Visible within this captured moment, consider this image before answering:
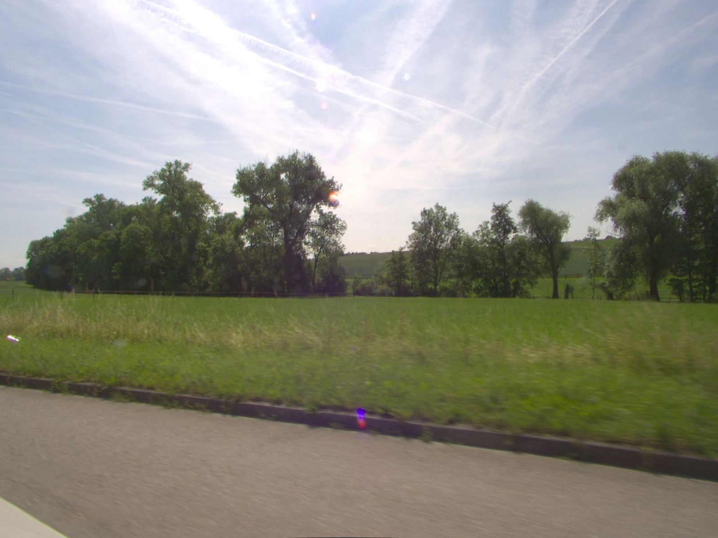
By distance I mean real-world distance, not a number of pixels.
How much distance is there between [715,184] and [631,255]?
1195 centimetres

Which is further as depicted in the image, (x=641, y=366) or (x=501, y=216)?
(x=501, y=216)

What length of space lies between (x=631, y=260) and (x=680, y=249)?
5374 mm

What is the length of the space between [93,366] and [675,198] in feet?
224

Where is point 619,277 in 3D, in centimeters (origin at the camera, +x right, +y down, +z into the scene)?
(3512, 111, 6089)

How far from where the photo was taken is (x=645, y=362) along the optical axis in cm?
563

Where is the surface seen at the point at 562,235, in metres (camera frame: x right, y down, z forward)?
(33.66, -5.36, 74.63)

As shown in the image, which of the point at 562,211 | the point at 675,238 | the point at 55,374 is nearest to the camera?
the point at 55,374

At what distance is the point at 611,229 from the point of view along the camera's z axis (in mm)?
63631

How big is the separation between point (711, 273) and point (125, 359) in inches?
2717

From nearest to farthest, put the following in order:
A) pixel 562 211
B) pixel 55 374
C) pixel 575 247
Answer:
1. pixel 55 374
2. pixel 575 247
3. pixel 562 211

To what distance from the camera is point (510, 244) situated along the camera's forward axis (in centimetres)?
6942

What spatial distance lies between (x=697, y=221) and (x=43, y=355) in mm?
70615

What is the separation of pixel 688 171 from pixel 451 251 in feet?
111

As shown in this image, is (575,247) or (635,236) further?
(575,247)

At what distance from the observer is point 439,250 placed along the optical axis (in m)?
79.6

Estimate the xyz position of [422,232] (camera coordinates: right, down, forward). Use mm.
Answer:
(11306, -6293, 78890)

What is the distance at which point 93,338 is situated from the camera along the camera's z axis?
8.53 metres

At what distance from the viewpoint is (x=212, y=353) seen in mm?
7210

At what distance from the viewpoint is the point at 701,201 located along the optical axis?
190 ft

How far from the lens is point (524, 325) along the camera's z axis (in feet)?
70.2

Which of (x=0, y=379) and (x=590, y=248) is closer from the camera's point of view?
(x=0, y=379)

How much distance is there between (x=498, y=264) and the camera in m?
79.0
